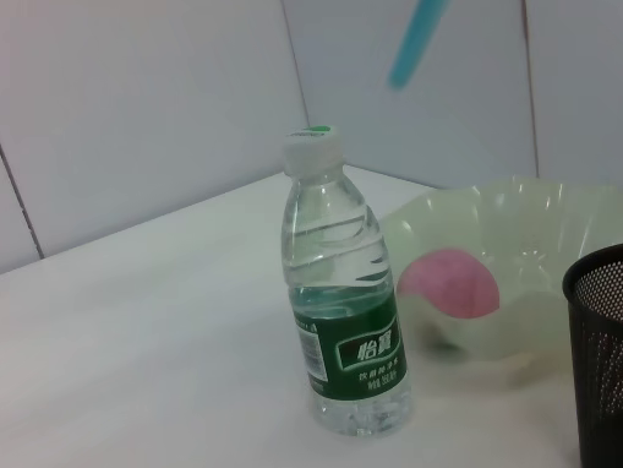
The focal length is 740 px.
### The point at (x=547, y=10): less than 10 inches from camera?
no

### How far is the tiled wall seen at (x=137, y=98) from where the picture was taken?
33.9 inches

### How far do you reckon the tiled wall seen at (x=137, y=98) is from the point at (x=579, y=268)?
24.8 inches

### Tell me if the fruit plate seen at (x=529, y=215) is nearer to the camera than 13 inches.
no

### I want the one farther from the camera, the point at (x=220, y=146) or the point at (x=491, y=3).
the point at (x=220, y=146)

